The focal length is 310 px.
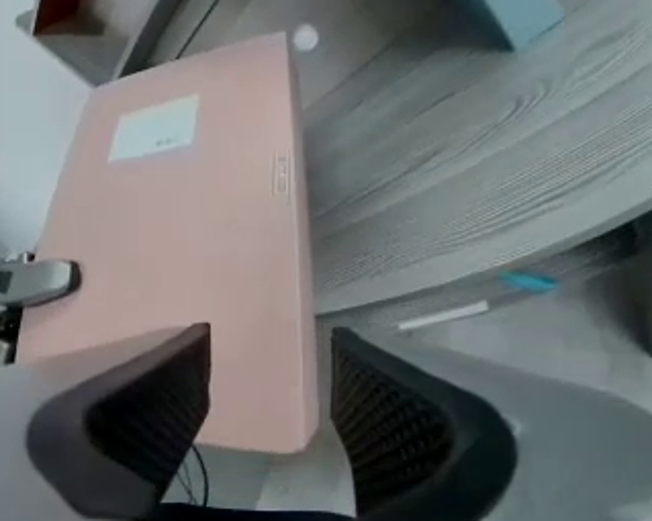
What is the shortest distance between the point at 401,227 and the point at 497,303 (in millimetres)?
446

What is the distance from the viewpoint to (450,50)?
31.4 cm

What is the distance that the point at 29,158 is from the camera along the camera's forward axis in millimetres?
840

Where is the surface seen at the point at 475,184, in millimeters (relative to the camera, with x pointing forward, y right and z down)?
(218, 111, -51)

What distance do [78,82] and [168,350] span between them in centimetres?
88.7

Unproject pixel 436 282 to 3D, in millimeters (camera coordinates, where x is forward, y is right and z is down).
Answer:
(208, 73, 16)

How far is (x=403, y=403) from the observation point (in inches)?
3.28

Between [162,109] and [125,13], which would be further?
[125,13]

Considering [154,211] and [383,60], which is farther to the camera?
[383,60]

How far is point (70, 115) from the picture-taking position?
2.133ft

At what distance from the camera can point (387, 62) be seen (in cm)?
42.3

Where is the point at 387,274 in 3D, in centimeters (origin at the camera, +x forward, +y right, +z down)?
(24.1, 4.6, 1.1)

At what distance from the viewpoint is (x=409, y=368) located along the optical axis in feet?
0.290

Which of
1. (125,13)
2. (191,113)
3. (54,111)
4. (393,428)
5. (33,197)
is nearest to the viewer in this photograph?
(393,428)

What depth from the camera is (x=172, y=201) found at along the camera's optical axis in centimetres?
19.8

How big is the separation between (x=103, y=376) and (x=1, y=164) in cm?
169.9

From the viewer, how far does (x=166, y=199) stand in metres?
0.199

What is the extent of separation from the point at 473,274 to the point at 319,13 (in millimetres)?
480

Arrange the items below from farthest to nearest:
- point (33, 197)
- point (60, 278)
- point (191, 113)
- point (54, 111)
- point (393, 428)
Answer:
point (33, 197), point (54, 111), point (191, 113), point (60, 278), point (393, 428)

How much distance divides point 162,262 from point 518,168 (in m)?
0.249

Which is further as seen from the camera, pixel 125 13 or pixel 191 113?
pixel 125 13

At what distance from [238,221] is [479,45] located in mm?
322

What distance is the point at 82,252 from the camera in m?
0.196
